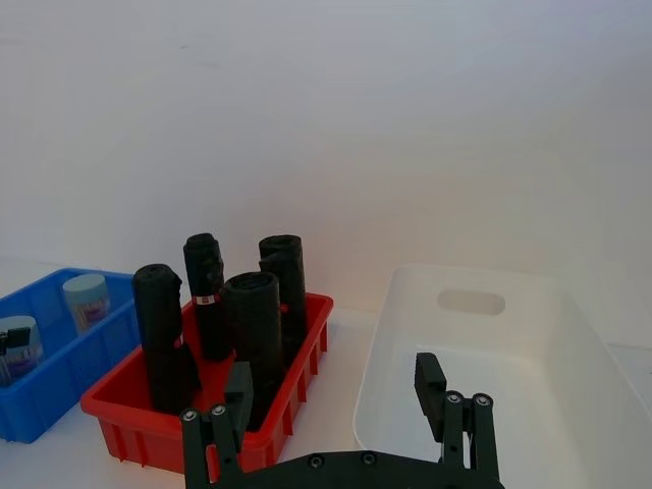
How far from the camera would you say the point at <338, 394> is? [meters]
0.455
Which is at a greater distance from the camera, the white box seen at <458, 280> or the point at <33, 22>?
point at <33, 22>
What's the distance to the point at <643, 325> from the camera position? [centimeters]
51.4
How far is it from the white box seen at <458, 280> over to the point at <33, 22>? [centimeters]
71.8
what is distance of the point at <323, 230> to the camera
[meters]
0.592
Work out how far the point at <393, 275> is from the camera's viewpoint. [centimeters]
47.6
